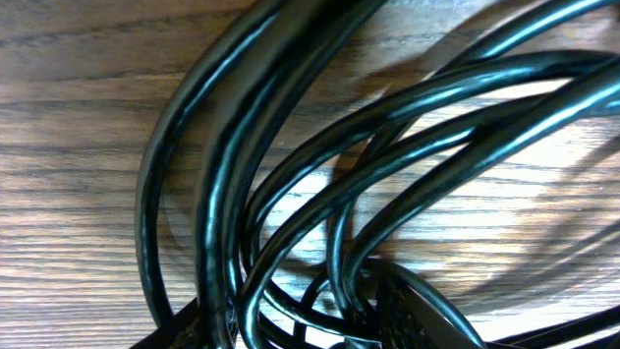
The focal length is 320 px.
Input: What is the depth value of the spot at pixel [410, 140] in cm?
Output: 6.0
Input: Looking at this photo, what's the depth of the spot at pixel [371, 106] in cm?
Output: 6.0
Input: the depth at the spot at pixel [446, 294] in cm?
Output: 10.2
Input: Tell me the distance from the camera to the spot at pixel [193, 242]. Give it in cm.
Output: 8.5
Input: Could you estimate how far the spot at pixel [315, 208] is from the camera in cm?
Output: 6.6
Input: What is the depth value of the spot at pixel [585, 254] in cm?
Output: 9.2
Input: Between the spot at pixel [315, 208] and the spot at pixel [346, 319], how far is it in cm?
Output: 4.8
Input: Can you tell how far the spot at pixel [346, 319] is from the camera in cm?
Output: 9.6
